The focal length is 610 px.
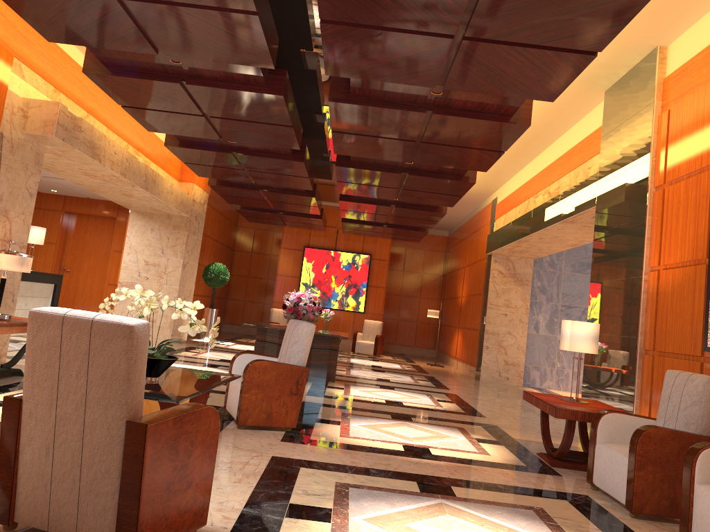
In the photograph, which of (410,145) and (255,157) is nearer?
(410,145)

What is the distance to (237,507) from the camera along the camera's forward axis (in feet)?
10.7

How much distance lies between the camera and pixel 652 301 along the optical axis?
586 centimetres

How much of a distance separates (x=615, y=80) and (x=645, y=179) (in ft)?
5.41

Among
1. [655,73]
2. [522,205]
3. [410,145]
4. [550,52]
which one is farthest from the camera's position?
[522,205]

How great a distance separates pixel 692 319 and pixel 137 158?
8.25 m

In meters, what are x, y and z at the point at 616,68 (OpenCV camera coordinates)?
(2.95, -1.95, 6.94)

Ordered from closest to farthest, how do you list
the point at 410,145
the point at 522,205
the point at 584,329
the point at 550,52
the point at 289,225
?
the point at 550,52
the point at 584,329
the point at 410,145
the point at 522,205
the point at 289,225

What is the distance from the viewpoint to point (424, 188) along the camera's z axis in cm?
1021

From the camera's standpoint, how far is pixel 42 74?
750 cm

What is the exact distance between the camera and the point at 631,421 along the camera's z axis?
4.61 metres

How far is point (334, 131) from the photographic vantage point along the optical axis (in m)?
7.63

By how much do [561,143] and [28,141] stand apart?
24.2 ft

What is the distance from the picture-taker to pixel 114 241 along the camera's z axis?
14.7 m

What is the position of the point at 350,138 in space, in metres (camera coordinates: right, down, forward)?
(-0.06, -1.31, 7.79)

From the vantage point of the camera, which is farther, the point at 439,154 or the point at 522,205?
the point at 522,205

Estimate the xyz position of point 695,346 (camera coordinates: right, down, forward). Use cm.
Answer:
(280, 86, 504)

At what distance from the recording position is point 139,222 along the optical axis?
13376mm

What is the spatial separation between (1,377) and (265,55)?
168 inches

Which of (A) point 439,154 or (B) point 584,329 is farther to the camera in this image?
(A) point 439,154

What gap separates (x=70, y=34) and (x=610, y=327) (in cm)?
612

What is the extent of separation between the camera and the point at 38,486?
2.53 m

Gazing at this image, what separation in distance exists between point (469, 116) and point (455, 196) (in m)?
4.07
